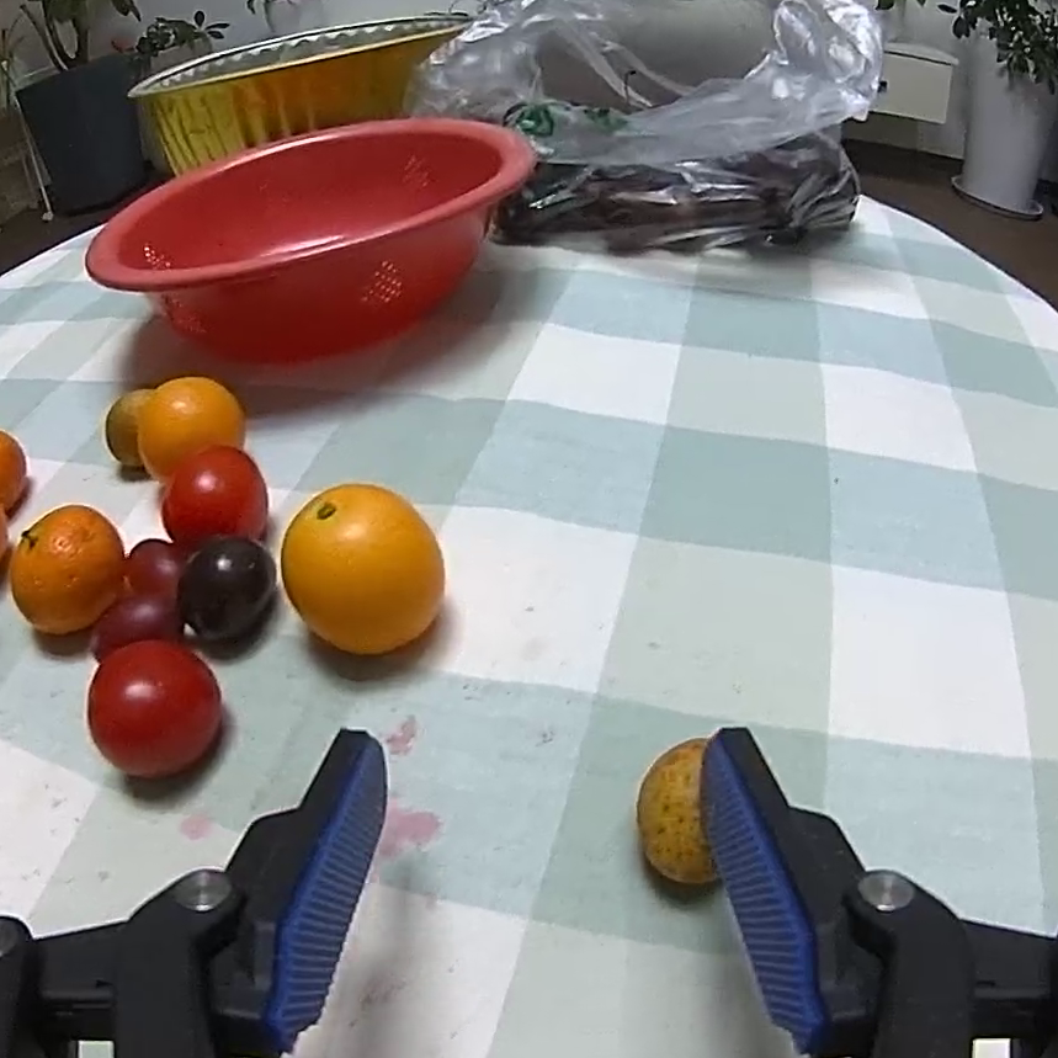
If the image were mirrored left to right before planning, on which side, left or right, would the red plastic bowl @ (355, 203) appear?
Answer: Right.
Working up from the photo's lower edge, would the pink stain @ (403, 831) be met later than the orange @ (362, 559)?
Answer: No.
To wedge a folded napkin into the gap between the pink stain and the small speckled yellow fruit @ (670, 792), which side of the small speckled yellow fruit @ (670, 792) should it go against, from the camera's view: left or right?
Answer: Left.
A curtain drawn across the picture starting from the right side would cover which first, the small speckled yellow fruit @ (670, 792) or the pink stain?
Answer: The small speckled yellow fruit.
